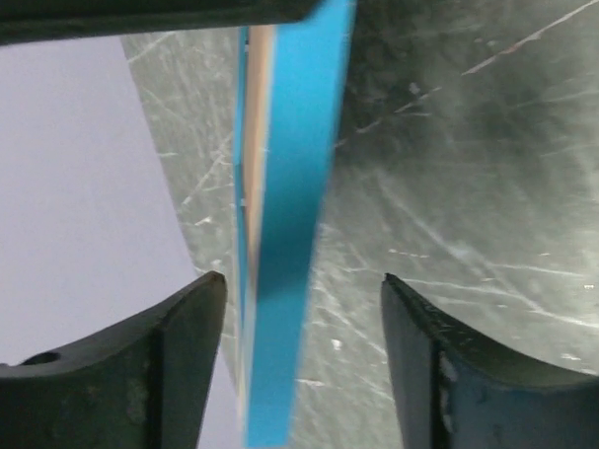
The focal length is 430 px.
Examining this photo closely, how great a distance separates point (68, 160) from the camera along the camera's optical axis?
0.589 metres

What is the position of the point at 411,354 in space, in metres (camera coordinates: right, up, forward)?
(0.026, -0.030, 0.096)

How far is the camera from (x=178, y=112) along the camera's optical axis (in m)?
0.578

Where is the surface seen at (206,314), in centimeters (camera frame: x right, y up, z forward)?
(-2.6, -2.6, 12.3)

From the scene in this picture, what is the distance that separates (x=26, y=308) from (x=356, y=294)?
1.323 feet

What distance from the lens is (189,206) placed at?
61.5 centimetres

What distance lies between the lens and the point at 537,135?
246 millimetres

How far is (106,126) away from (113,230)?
0.153 meters

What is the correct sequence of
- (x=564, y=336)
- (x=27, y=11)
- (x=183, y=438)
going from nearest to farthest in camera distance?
(x=27, y=11) → (x=183, y=438) → (x=564, y=336)

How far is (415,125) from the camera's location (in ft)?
1.007

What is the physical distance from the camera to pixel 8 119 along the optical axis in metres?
0.557

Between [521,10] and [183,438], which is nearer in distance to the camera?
[183,438]

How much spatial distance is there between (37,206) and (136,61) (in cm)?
25.2

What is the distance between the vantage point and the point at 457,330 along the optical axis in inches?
3.61

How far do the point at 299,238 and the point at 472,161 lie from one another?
0.189 m

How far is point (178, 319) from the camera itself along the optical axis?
9.9 centimetres

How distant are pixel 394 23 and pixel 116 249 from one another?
1.548ft

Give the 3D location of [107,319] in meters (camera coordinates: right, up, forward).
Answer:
(-0.253, -0.125, 0.571)

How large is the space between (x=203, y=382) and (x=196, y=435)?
1.4 centimetres

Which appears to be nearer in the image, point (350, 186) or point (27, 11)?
point (27, 11)

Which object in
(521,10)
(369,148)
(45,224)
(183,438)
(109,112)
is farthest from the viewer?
(109,112)

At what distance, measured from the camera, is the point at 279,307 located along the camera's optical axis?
5.84 inches

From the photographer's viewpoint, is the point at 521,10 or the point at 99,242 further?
the point at 99,242
